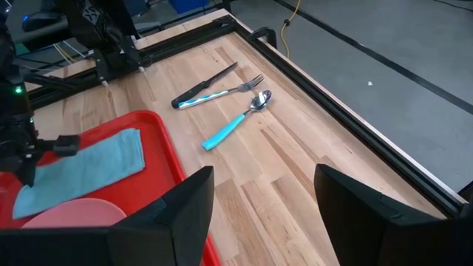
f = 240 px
* **the teal handle side relative to gripper (left/right):** left
* **the teal-handled utensil at (260, 100) depth value (millimeters):** 525
* **fingertip plane to the teal handle (millimeters):** 346
